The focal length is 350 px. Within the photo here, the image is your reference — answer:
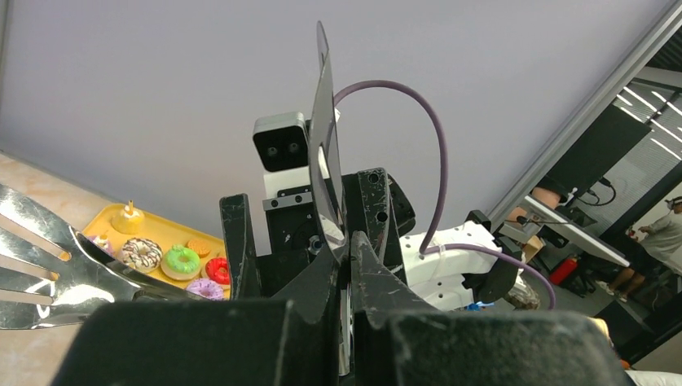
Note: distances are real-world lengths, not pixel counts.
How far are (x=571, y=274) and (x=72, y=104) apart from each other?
5048 mm

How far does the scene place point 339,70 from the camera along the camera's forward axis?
0.671m

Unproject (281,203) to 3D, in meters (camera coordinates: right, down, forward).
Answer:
(-0.049, 0.009, 0.292)

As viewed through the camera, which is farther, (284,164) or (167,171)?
(167,171)

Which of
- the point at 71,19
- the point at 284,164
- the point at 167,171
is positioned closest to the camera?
the point at 284,164

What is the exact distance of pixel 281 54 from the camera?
2.157ft

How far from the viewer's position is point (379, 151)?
0.743 meters

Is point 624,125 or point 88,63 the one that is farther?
point 624,125

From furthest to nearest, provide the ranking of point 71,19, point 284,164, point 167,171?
1. point 167,171
2. point 71,19
3. point 284,164

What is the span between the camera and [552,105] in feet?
2.311

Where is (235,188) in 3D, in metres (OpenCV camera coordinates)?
(-0.233, -0.010, 0.780)

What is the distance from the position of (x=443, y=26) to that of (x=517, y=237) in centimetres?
62.9

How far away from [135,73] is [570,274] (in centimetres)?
498.1

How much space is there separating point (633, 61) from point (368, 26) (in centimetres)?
50.7

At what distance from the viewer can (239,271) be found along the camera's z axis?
0.788 feet

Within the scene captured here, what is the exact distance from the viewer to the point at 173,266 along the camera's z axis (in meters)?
0.631

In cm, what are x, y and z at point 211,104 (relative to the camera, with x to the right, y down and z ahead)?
(-25.6, -17.5, 69.8)

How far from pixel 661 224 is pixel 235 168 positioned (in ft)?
13.343

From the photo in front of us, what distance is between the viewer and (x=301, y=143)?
0.937 feet

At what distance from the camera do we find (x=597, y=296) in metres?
3.899

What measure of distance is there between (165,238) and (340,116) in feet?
1.405

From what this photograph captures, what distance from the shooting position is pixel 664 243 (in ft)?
10.563

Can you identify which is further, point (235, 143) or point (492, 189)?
point (492, 189)
